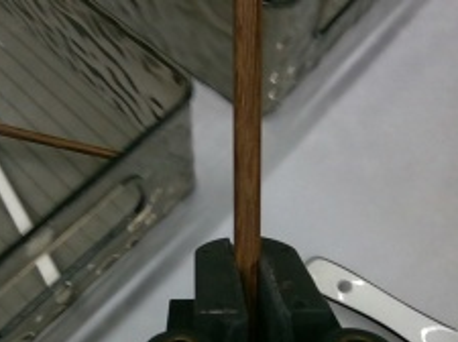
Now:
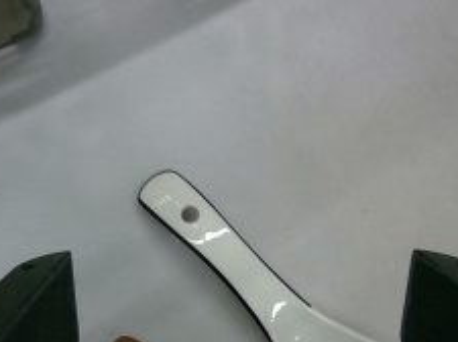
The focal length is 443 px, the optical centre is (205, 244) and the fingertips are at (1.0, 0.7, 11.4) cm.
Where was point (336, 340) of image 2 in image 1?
out of view
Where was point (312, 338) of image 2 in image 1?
out of view
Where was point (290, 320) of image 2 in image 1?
[439, 341]
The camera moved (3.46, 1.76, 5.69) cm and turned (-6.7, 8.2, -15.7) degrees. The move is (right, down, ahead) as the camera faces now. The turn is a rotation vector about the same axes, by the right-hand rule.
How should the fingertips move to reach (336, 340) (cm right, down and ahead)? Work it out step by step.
Same point in image 1: out of view, so can't triangulate
Depth by eye ≈ 15.1 cm
Right of the camera = (x − centre x) × depth / focal length = (336 − 205) × 15.1 / 443 = 4.5 cm
Down from the camera = (y − centre y) × depth / focal length = (340 − 244) × 15.1 / 443 = 3.3 cm
Offset = (right, down, depth) − fingertips = (4.5, 3.3, 15.1) − (1.0, 0.7, 11.4) = (3.5, 2.6, 3.7) cm
Between the fingers? no
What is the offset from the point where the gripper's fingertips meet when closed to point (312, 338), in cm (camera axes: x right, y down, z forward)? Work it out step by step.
Same point in image 1: out of view, so can't triangulate
Depth by eye ≈ 14.9 cm
Right of the camera = (x − centre x) × depth / focal length = (312 − 205) × 14.9 / 443 = 3.6 cm
Down from the camera = (y − centre y) × depth / focal length = (338 − 244) × 14.9 / 443 = 3.2 cm
Offset = (right, down, depth) − fingertips = (3.6, 3.2, 14.9) − (1.0, 0.7, 11.4) = (2.6, 2.5, 3.5) cm
Between the fingers? no
